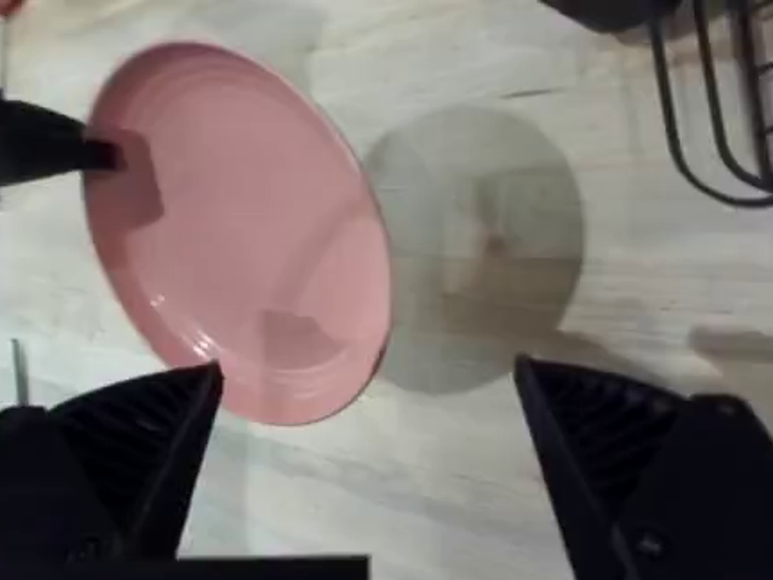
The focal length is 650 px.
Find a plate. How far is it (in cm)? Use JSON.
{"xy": [237, 226], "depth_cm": 29.5}
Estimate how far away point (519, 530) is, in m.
0.36
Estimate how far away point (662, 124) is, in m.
0.32
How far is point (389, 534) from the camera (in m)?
0.42
